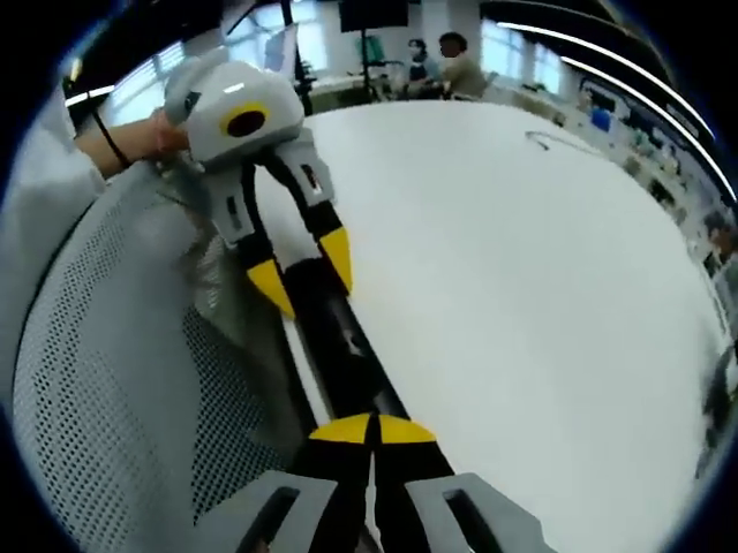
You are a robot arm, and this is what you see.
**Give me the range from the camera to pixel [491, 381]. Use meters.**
approximately 0.143 m

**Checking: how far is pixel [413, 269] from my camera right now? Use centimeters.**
approximately 20.1 cm

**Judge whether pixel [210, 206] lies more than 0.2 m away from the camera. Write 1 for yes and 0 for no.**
0

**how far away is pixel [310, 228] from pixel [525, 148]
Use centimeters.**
approximately 51.2 cm

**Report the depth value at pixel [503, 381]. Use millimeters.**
approximately 142 mm

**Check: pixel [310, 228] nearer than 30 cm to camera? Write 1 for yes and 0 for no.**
1

